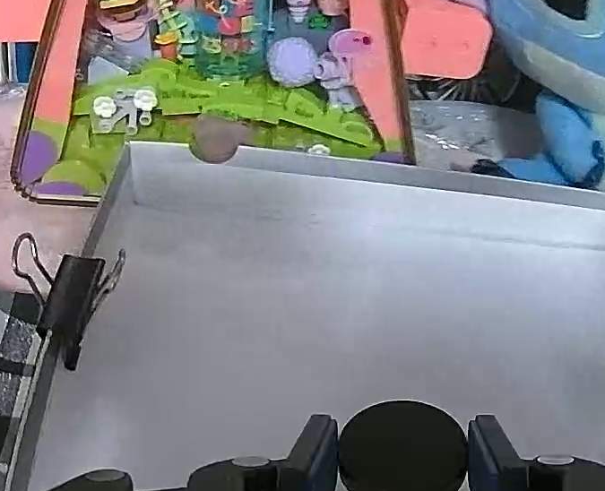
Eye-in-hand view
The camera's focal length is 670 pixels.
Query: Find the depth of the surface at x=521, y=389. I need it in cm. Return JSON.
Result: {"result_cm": 23.5}
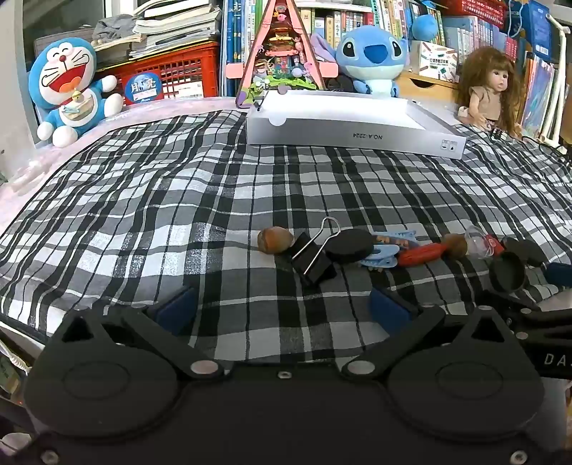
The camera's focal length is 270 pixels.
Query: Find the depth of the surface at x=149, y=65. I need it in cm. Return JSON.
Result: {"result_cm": 48.7}
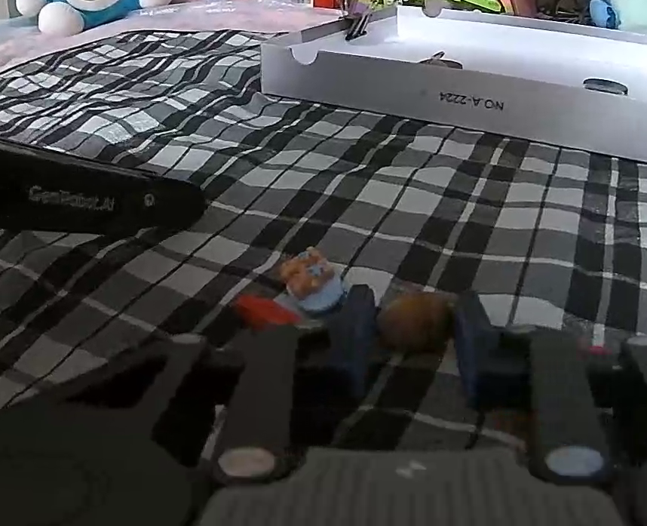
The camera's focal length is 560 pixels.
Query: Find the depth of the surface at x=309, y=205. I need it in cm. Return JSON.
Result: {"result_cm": 24.4}
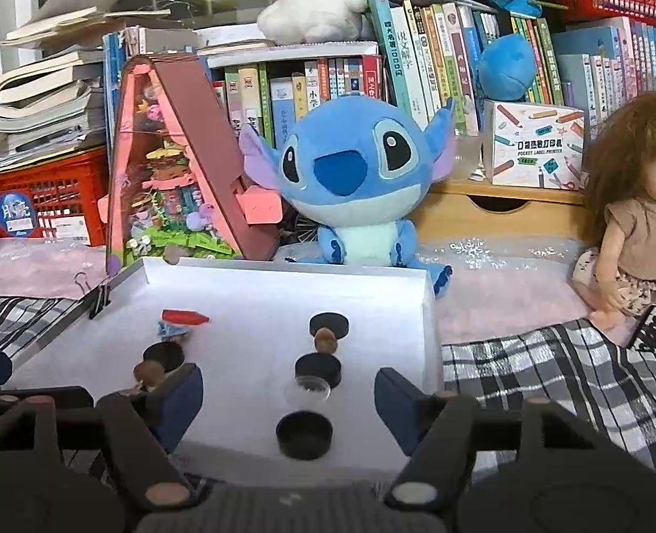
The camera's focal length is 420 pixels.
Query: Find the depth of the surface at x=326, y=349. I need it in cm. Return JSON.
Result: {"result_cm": 31.8}
